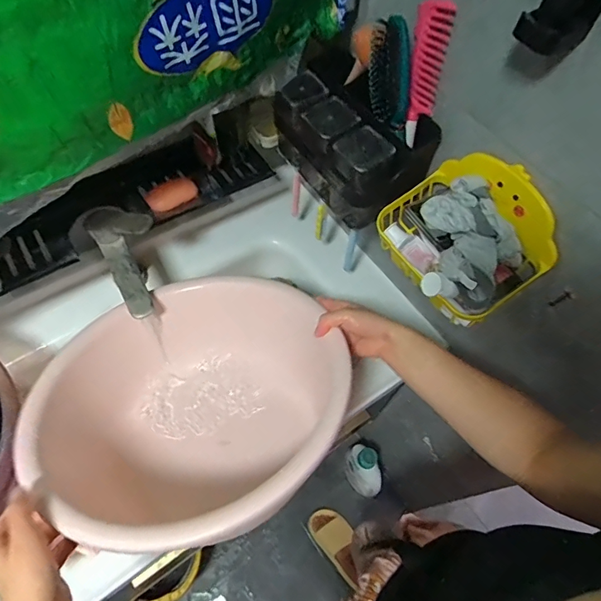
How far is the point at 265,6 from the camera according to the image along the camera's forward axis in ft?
1.52

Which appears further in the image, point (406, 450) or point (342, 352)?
point (406, 450)

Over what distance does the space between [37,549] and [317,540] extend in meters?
1.04

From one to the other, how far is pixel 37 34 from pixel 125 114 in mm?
112

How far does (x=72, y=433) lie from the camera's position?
53.2 centimetres

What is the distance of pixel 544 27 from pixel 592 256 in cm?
23.7

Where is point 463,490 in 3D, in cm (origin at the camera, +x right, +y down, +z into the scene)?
(44.0, 51.5, 115.5)

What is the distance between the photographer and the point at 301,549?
4.142 ft

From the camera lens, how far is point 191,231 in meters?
0.83

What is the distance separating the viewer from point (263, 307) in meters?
0.63

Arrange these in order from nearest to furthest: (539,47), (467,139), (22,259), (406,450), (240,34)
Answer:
(539,47) → (240,34) → (467,139) → (22,259) → (406,450)

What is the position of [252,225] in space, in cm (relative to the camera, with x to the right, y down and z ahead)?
(-9.7, -15.2, 86.6)

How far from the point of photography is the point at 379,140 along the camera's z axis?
0.53 metres

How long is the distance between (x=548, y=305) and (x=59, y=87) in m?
0.59

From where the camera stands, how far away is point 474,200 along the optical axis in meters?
0.53

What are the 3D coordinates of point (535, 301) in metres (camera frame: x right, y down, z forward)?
(0.302, 0.002, 0.547)

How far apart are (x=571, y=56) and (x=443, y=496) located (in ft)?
3.73

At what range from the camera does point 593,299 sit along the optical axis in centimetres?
47.8

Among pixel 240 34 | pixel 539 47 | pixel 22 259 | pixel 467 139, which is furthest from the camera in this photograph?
pixel 22 259

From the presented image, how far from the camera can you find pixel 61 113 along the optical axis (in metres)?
0.41

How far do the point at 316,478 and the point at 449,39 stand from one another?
123.7 cm

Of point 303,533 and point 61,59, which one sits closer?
point 61,59
